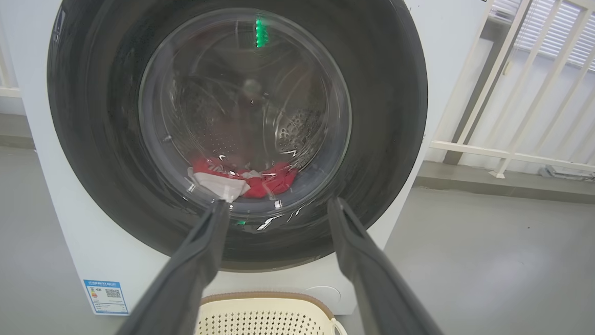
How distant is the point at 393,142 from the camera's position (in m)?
0.338

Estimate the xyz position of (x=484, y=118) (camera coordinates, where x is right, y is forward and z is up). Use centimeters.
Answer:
(86.3, 117.1, 22.7)

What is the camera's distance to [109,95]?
281mm

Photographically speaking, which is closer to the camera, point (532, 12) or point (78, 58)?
point (78, 58)

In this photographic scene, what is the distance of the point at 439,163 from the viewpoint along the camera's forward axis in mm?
1360

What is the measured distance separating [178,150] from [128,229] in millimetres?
138

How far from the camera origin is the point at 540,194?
121.1 cm

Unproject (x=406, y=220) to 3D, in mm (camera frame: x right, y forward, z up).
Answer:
(431, 1013, -209)

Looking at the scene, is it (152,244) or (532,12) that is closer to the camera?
(152,244)

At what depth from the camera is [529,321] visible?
2.240 ft

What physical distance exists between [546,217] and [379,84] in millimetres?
1327

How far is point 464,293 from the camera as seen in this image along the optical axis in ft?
2.434

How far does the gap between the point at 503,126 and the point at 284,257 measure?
130.8cm

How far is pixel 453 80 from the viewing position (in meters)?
0.352

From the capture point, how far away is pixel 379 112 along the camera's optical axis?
32.3 centimetres

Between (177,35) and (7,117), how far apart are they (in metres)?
1.302

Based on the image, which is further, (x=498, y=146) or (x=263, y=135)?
(x=498, y=146)

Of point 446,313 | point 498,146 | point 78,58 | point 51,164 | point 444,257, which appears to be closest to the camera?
point 78,58

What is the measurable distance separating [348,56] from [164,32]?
21.1 centimetres

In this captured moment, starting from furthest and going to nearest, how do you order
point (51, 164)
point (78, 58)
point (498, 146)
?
point (498, 146), point (51, 164), point (78, 58)

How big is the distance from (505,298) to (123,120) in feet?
3.441

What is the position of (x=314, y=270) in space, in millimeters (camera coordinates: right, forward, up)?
(33, 491, -199)

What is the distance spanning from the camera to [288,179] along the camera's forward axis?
448mm
